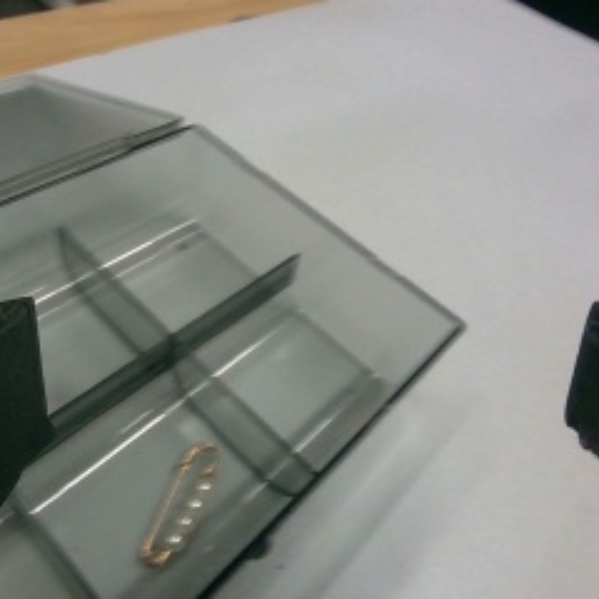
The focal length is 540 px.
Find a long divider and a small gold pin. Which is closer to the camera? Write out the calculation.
Long divider: pixel (188, 330), depth ≈ 18.1 cm
Small gold pin: pixel (180, 502), depth ≈ 15.7 cm
Compare the depths: 15.7 < 18.1
Closer: small gold pin
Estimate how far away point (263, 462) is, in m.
0.170
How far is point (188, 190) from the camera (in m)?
0.224
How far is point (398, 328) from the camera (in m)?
0.207
